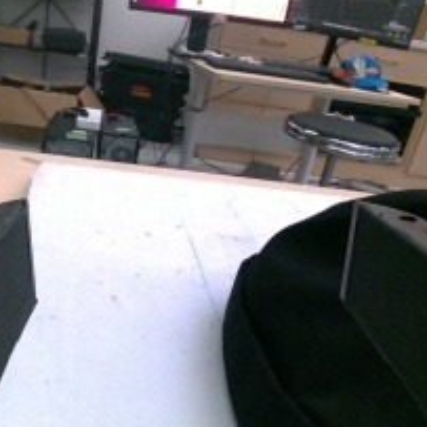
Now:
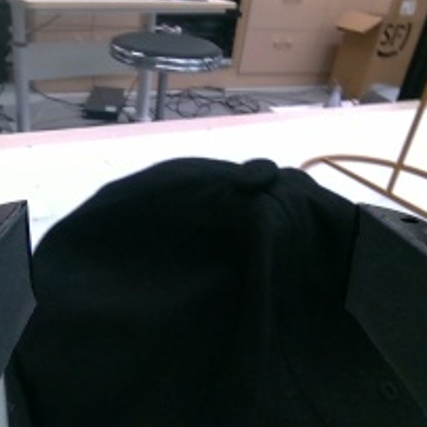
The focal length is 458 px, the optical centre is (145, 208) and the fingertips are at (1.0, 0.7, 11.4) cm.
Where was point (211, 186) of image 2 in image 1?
out of view
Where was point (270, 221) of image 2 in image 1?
out of view
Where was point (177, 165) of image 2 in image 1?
[421, 192]
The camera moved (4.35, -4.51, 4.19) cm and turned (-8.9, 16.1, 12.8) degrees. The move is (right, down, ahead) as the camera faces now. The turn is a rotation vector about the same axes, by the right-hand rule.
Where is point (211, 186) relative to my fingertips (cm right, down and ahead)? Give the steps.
Match in image 1: out of view, so can't triangulate
Depth by eye ~ 17.0 cm
Right of the camera = (x - centre x) * depth / focal length = (211 - 145) * 17.0 / 458 = 2.4 cm
Down from the camera = (y - centre y) * depth / focal length = (186 - 208) * 17.0 / 458 = -0.8 cm
From the fingertips = (right, down, depth) - fingertips = (2.4, -0.8, 17.0) - (1.0, 0.7, 11.4) = (1.4, -1.5, 5.6) cm
If I closed now, would that point be between the fingertips? no
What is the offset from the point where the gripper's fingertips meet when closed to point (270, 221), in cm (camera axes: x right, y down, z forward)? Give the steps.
Match in image 1: out of view, so can't triangulate
Depth by eye ~ 14.8 cm
Right of the camera = (x - centre x) * depth / focal length = (270 - 145) * 14.8 / 458 = 4.0 cm
Down from the camera = (y - centre y) * depth / focal length = (221 - 208) * 14.8 / 458 = 0.4 cm
From the fingertips = (right, down, depth) - fingertips = (4.0, 0.4, 14.8) - (1.0, 0.7, 11.4) = (3.0, -0.3, 3.4) cm
If I closed now, would that point be between the fingertips? no
